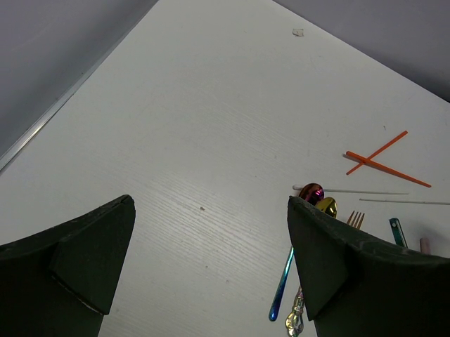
Give the distance from the end effector fingertips to the iridescent spoon near <311, 192>. Give it in mm.

Around 310 millimeters, I'd say.

